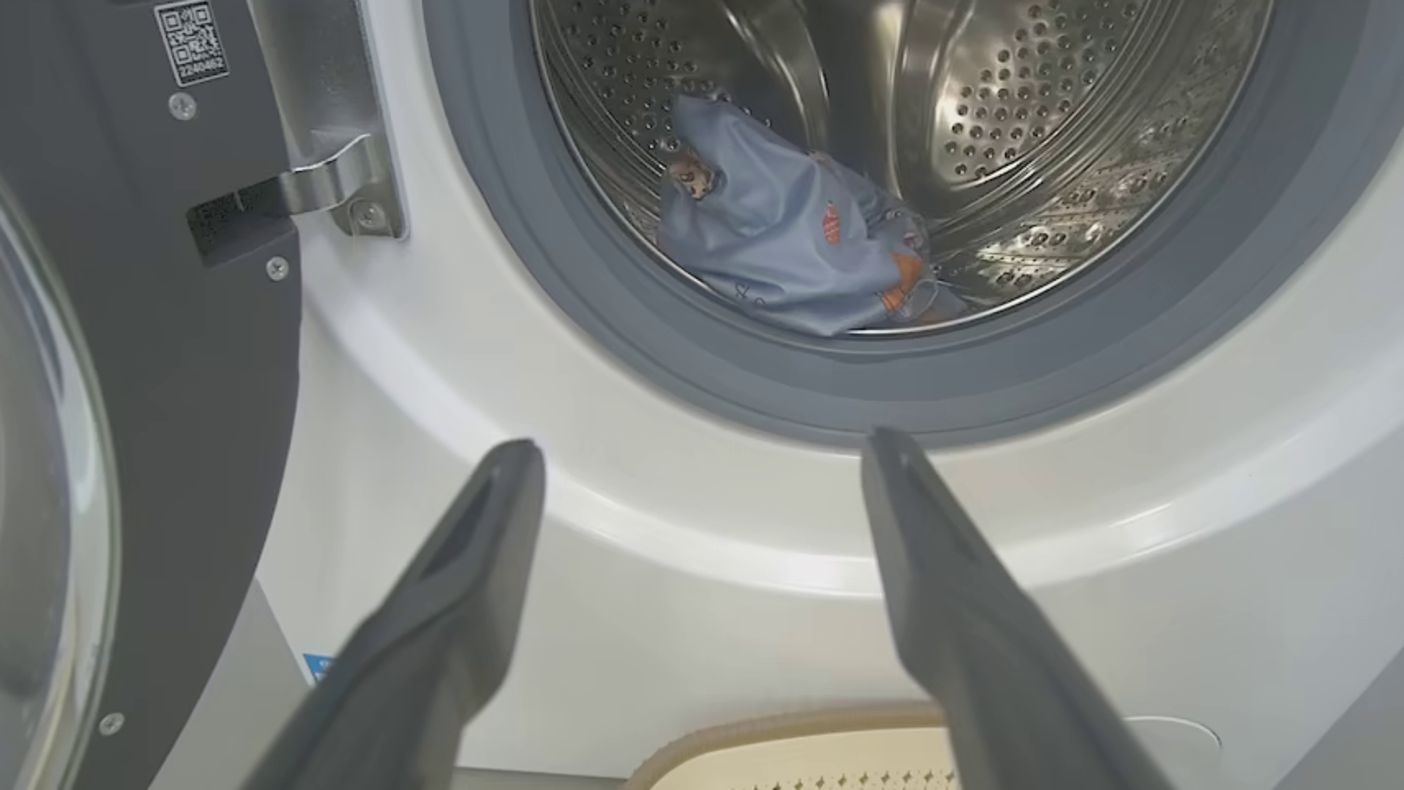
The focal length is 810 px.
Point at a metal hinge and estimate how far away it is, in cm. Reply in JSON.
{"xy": [309, 18], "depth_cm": 24.1}
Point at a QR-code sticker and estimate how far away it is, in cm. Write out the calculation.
Location: (191, 43)
Edges: (181, 2), (203, 81)
Size in the image = √((203 - 181)² + (81 - 2)²) = 82 px
Physical size ≈ 1.9 cm
Distance from the camera = focal length × physical size / size in the image = 810 × 1.9 / 82 = 18.8 cm
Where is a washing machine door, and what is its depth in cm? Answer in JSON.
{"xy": [166, 429], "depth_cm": 22.0}
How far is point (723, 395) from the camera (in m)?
0.328
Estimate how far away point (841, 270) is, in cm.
37.7
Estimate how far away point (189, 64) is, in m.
0.199
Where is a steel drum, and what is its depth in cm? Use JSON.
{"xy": [1071, 18], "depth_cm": 53.5}
